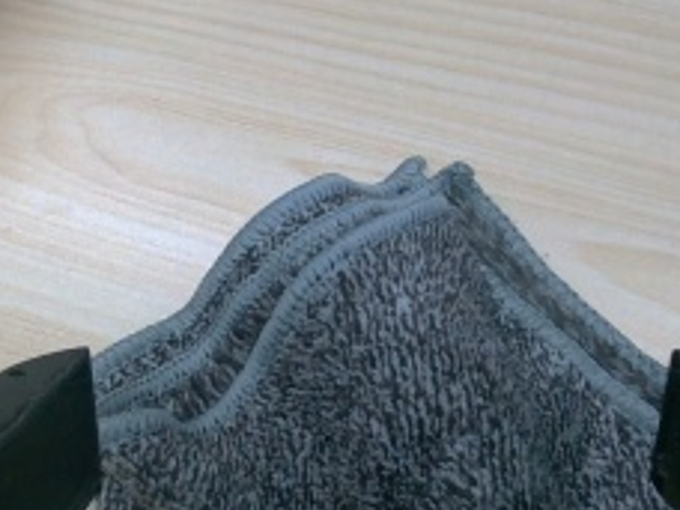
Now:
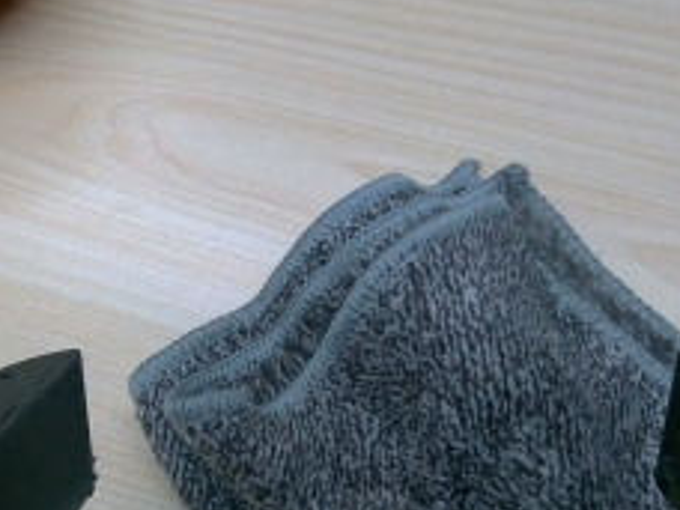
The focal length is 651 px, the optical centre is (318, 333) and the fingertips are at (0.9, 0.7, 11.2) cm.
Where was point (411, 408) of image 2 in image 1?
[342, 425]
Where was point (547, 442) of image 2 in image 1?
[479, 461]
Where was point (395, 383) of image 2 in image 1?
[325, 398]
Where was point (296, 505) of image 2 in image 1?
out of view
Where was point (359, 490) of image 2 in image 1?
out of view
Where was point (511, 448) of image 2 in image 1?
[443, 468]
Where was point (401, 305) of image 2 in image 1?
[330, 316]
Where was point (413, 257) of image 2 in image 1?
[343, 265]
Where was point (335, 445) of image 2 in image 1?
[266, 463]
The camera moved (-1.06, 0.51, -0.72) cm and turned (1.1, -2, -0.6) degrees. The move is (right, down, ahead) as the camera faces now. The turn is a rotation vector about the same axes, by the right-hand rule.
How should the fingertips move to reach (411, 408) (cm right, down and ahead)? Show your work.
Match in image 1: (342, 425)
Lens distortion: small
With the camera's turn undone = (342, 425) rotated by (-1.1, 2, 0.6) degrees = (364, 438)
Disparity in x = 364 - 411 = -47 px
Pixels from centre = 364 - 318 = 46 px
Depth = (focal length * move right - pixels from centre * move ahead) / disparity = (651 * (-1.06) - 46 * (-0.72)) / (-47) = (-690.06 - (-33.12)) / (-47) = -656.94 / (-47) = 14.0 cm
Right of the camera = (x - centre x) * depth / focal length = (411 - 318) * 14.0 / 651 = 2.0 cm
Down from the camera = (y - centre y) * depth / focal length = (408 - 333) * 14.0 / 651 = 1.6 cm
From the fingertips = (right, down, depth) - fingertips = (2.0, 1.6, 14.0) - (0.9, 0.7, 11.2) = (1.1, 0.9, 2.8) cm
Between the fingers? no
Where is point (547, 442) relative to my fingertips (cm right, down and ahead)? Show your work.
Match in image 1: (479, 461)
Lens distortion: small
With the camera's turn undone = (479, 461) rotated by (-1.1, 2, 0.6) degrees = (503, 477)
Disparity in x = 503 - 547 = -44 px
Pixels from centre = 503 - 318 = 185 px
Depth = (focal length * move right - pixels from centre * move ahead) / disparity = (651 * (-1.06) - 185 * (-0.72)) / (-44) = (-690.06 - (-133.2)) / (-44) = -556.86 / (-44) = 12.7 cm
Right of the camera = (x - centre x) * depth / focal length = (547 - 318) * 12.7 / 651 = 4.5 cm
Down from the camera = (y - centre y) * depth / focal length = (442 - 333) * 12.7 / 651 = 2.1 cm
From the fingertips = (right, down, depth) - fingertips = (4.5, 2.1, 12.7) - (0.9, 0.7, 11.2) = (3.6, 1.4, 1.5) cm
Between the fingers? no
